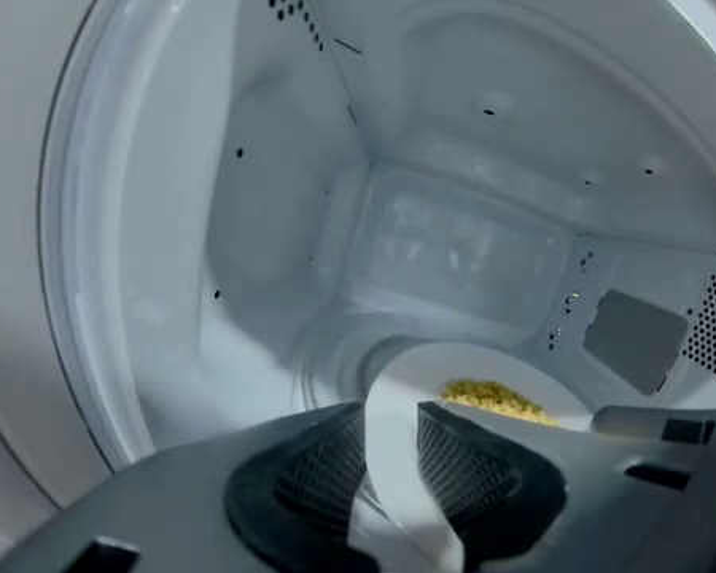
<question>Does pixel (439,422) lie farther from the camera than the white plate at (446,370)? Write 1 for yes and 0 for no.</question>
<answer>0</answer>
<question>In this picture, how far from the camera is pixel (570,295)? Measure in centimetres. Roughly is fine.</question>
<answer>22 centimetres</answer>
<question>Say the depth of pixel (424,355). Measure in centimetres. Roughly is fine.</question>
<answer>14 centimetres</answer>
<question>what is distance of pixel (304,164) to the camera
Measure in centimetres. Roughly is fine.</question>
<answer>14 centimetres</answer>
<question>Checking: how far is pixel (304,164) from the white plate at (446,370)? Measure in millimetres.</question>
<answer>155 millimetres</answer>
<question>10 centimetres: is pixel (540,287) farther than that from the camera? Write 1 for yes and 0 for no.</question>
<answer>1</answer>
